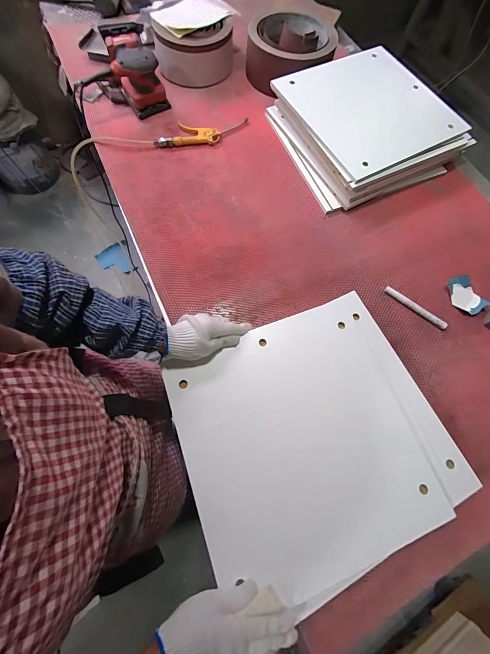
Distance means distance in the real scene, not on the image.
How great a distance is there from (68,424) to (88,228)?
1518 millimetres

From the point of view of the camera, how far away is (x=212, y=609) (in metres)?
0.431

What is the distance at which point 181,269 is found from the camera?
2.182 ft

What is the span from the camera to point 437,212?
74.5 cm

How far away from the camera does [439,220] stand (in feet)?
2.436

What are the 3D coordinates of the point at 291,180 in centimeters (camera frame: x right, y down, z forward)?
(12.7, -39.8, 74.8)

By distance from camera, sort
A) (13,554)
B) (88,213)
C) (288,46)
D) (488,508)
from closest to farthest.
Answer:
(13,554) → (488,508) → (288,46) → (88,213)

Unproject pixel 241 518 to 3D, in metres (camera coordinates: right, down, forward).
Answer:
(-0.006, 0.322, 0.569)

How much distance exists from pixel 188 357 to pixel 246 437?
0.223 m

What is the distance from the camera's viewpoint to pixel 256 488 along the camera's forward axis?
0.590m

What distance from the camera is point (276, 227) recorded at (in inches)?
27.34

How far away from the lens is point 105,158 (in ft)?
2.385

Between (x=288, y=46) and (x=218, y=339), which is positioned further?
(x=288, y=46)

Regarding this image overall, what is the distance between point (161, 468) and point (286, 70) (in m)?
1.027

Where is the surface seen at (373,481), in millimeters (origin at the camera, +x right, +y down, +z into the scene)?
(220, 254, 551)

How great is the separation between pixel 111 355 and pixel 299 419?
37.9 cm

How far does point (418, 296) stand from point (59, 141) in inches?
75.67

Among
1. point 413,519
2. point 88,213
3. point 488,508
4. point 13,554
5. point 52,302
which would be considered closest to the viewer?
point 13,554

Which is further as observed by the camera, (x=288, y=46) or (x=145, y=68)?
(x=288, y=46)

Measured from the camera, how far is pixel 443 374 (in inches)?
24.75

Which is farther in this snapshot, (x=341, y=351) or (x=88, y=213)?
(x=88, y=213)

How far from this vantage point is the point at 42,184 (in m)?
1.472

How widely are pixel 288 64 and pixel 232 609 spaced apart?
113.8cm
